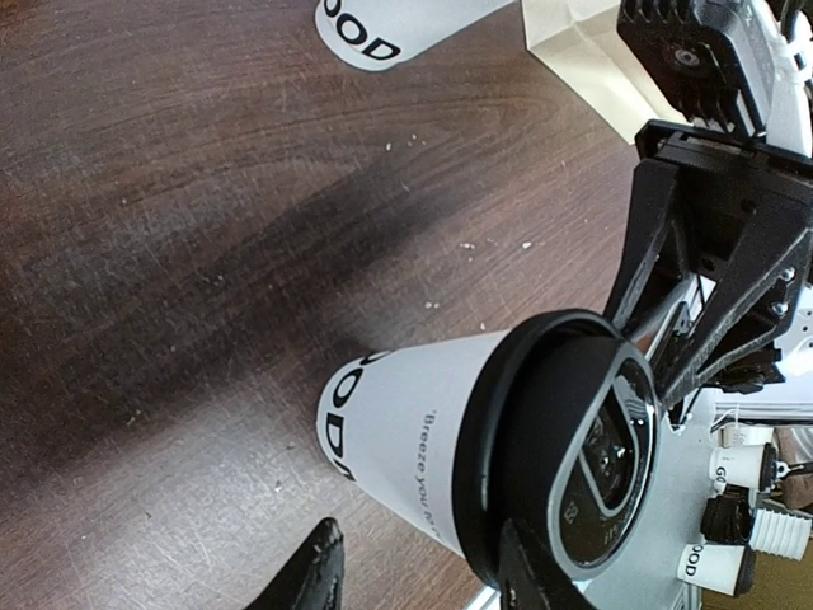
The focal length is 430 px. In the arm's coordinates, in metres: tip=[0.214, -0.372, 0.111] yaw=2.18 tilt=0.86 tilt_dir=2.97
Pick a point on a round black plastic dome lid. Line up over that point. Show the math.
Round black plastic dome lid: pixel (554, 327)
Spot straight below the gripper: (274, 464)
Offset right in the image ≈ 0.036 m
Offset up in the image ≈ 0.053 m
Image right, in the arm's axes = (cos(yaw), sin(yaw)) = (cos(2.18), sin(2.18)) = (-0.572, 0.820)
Image up, in the arm's axes = (-sin(yaw), cos(yaw)) = (-0.820, -0.572)
Move = offset right × image right + offset up × image up = 0.036 × (-0.572, 0.820) + 0.053 × (-0.820, -0.572) = (-0.064, -0.001) m
Goal = tip + move = (0.214, -0.372) + (-0.064, -0.001) = (0.150, -0.373) m
Length of the move = √((-0.064)² + (-0.001)²) = 0.064 m
Lined up before the move (within 0.02 m)? 0.064 ≥ 0.02, so no
